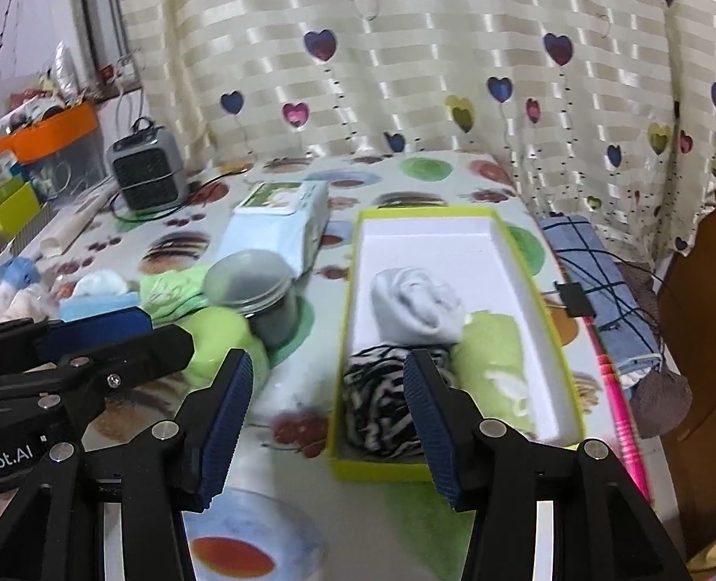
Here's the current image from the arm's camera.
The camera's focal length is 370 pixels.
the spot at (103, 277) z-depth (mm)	311
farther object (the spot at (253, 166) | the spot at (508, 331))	spot at (253, 166)
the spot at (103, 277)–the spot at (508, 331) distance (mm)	374
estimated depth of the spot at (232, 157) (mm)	668
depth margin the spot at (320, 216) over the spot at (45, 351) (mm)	285
